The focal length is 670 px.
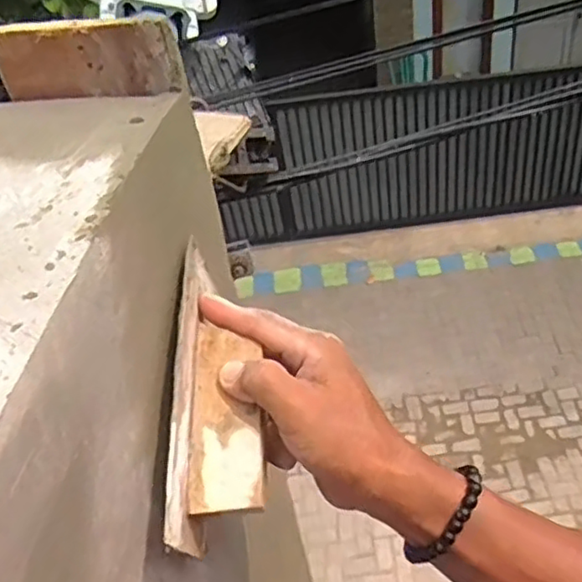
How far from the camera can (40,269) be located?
276mm

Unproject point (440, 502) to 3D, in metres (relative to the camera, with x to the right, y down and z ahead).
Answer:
(0.079, 0.112, 0.350)

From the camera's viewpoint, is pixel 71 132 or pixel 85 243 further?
pixel 71 132

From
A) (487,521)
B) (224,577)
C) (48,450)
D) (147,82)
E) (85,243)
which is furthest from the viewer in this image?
(224,577)

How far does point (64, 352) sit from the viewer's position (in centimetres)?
26.5

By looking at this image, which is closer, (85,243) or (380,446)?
(85,243)

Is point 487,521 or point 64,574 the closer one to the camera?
point 64,574

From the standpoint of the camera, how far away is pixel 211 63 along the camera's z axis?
0.83m

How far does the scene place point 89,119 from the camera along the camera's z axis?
0.37 metres

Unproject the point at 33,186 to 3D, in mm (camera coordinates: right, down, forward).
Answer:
(-118, -49, 320)

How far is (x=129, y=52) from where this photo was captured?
37.3 centimetres

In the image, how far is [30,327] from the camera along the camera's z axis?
0.25 m

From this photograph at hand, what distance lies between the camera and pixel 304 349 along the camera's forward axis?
14.73 inches

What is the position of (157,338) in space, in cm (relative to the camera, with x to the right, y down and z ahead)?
(-7.1, 2.6, 37.1)

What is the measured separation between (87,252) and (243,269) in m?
0.33

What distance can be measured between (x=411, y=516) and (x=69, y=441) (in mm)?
181

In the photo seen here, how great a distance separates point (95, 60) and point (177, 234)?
0.345 ft

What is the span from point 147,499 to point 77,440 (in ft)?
0.28

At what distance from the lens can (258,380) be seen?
35.2 cm

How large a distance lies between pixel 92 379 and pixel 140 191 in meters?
0.10

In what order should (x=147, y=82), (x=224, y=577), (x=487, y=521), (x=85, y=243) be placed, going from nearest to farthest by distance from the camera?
(x=85, y=243), (x=487, y=521), (x=147, y=82), (x=224, y=577)

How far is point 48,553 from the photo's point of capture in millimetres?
259

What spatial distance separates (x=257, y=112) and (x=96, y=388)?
0.60 m
